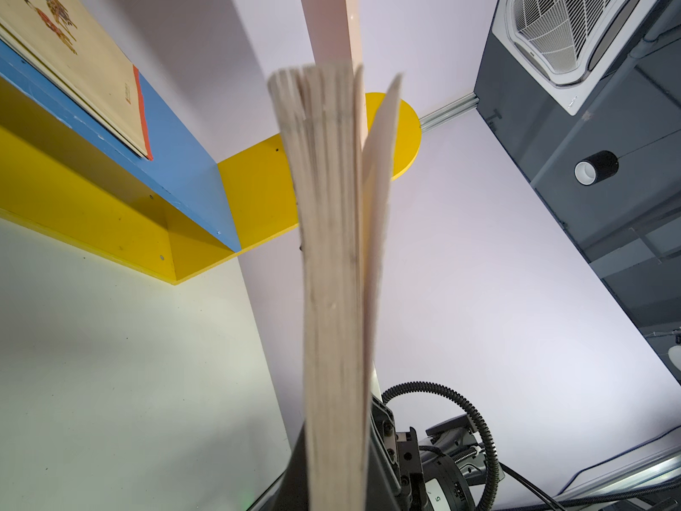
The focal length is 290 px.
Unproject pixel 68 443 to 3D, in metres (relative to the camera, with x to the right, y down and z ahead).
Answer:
(-0.264, 0.170, 0.266)

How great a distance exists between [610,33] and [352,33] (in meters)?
1.94

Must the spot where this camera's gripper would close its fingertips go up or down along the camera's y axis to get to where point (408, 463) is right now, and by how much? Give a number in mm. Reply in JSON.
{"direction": "down", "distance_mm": 126}

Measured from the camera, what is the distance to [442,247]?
87.8cm

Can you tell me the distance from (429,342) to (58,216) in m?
0.81

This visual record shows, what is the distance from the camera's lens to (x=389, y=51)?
734mm

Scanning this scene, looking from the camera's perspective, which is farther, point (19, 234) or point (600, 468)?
point (600, 468)

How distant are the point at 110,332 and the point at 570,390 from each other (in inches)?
39.39

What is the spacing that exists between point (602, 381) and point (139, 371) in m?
1.03

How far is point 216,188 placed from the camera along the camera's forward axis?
52.5 cm

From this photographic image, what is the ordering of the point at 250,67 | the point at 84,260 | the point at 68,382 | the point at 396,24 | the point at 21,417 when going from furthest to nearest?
the point at 396,24 > the point at 250,67 > the point at 84,260 > the point at 68,382 > the point at 21,417

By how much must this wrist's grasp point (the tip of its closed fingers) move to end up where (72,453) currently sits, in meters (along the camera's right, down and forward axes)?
(-0.258, 0.127, 0.171)

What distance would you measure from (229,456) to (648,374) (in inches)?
39.66

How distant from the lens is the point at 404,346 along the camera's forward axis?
820 mm

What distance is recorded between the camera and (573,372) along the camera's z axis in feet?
2.49

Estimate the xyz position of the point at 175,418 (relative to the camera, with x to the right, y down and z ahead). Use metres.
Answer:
(-0.242, 0.223, 0.406)

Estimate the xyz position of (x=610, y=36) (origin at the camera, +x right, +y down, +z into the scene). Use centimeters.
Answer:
(131.8, -100.2, 145.9)

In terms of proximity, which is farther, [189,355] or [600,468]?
[600,468]

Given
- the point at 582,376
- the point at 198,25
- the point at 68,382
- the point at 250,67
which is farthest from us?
the point at 582,376

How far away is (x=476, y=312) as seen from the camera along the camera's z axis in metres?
0.82

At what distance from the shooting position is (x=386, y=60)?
751 millimetres

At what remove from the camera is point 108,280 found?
15.22 inches

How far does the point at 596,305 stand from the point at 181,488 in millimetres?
1010

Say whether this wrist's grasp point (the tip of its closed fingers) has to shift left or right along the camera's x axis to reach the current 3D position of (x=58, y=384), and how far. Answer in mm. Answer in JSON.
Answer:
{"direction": "left", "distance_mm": 282}

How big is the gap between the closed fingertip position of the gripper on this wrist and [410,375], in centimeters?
77.9

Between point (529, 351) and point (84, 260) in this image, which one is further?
point (529, 351)

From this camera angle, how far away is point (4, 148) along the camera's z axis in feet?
1.02
